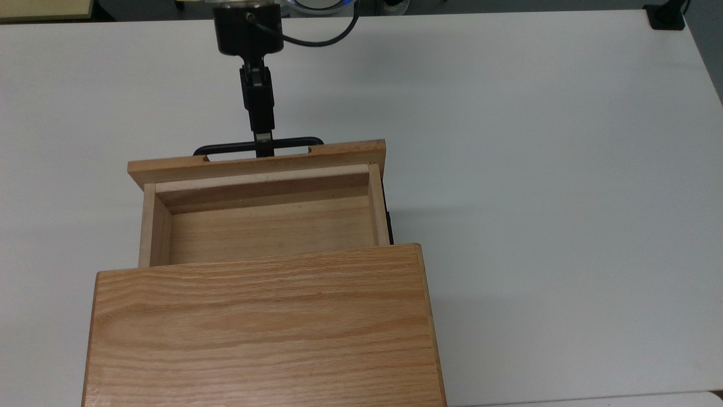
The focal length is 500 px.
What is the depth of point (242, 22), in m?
0.538
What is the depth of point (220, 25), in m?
0.548
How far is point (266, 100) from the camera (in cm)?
55.1
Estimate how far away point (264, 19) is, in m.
0.545
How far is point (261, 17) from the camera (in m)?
0.541
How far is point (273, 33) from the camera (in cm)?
55.7
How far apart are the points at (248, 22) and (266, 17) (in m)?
0.021
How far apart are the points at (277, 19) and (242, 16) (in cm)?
4.1
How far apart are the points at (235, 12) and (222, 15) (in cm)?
1.7
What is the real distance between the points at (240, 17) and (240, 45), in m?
0.029
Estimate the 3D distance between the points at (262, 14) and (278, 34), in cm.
2.9
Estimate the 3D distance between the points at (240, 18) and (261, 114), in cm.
13.5
